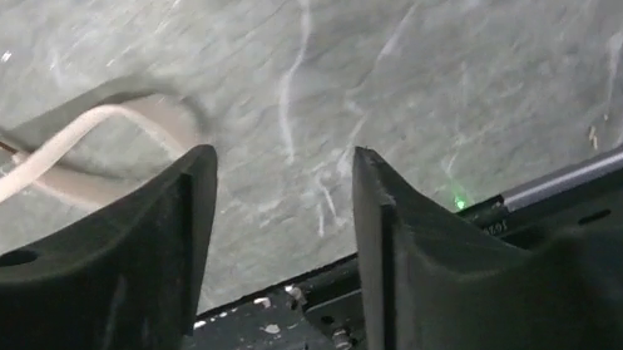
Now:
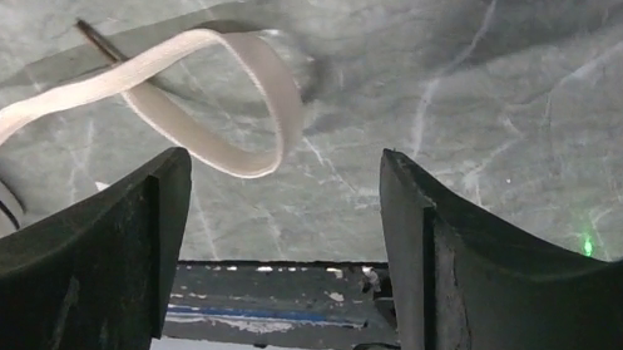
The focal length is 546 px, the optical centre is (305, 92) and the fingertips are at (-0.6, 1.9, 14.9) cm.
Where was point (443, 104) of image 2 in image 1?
[298, 105]
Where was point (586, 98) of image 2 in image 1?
[399, 68]
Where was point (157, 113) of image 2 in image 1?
[72, 189]
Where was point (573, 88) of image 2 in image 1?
[387, 63]
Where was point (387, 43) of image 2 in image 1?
[238, 65]
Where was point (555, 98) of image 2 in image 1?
[379, 74]
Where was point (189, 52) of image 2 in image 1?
[93, 125]
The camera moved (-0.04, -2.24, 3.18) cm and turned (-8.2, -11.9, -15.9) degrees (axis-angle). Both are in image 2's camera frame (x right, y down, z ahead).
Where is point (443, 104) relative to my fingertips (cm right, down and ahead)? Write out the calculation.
In image 1: (298, 105)
Lens distortion: small
Corrected for the turn = (298, 105) rotated by (8.2, 11.9, 15.9) degrees = (419, 40)
Disparity in y = 40 - 104 = -64 px
Pixels from centre = 40 - 92 = -52 px
Depth = (focal length * move down - pixels from centre * move ahead) / disparity = (546 * (-2.24) - (-52) * 3.18) / (-64) = (-1223.04 - (-165.36)) / (-64) = -1057.68 / (-64) = 16.5 cm
Right of the camera = (x - centre x) * depth / focal length = (443 - 305) * 16.5 / 546 = 4.2 cm
Down from the camera = (y - centre y) * depth / focal length = (104 - 92) * 16.5 / 546 = 0.4 cm
From the fingertips = (right, down, depth) - fingertips = (4.2, 0.4, 16.5) - (-0.6, 1.9, 14.9) = (4.8, -1.5, 1.6) cm
Would the fingertips close on that exact spot? no
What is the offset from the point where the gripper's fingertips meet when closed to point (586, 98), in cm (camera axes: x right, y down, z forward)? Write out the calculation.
In image 1: (399, 68)
Lens distortion: small
Corrected for the turn = (399, 68) rotated by (8.2, 11.9, 15.9) degrees = (537, 31)
Disparity in y = 31 - 98 = -67 px
Pixels from centre = 31 - 92 = -61 px
Depth = (focal length * move down - pixels from centre * move ahead) / disparity = (546 * (-2.24) - (-61) * 3.18) / (-67) = (-1223.04 - (-193.98)) / (-67) = -1029.06 / (-67) = 15.4 cm
Right of the camera = (x - centre x) * depth / focal length = (586 - 305) * 15.4 / 546 = 7.9 cm
Down from the camera = (y - centre y) * depth / focal length = (98 - 92) * 15.4 / 546 = 0.2 cm
From the fingertips = (right, down, depth) - fingertips = (7.9, 0.2, 15.4) - (-0.6, 1.9, 14.9) = (8.5, -1.7, 0.5) cm
Would the fingertips close on that exact spot? no
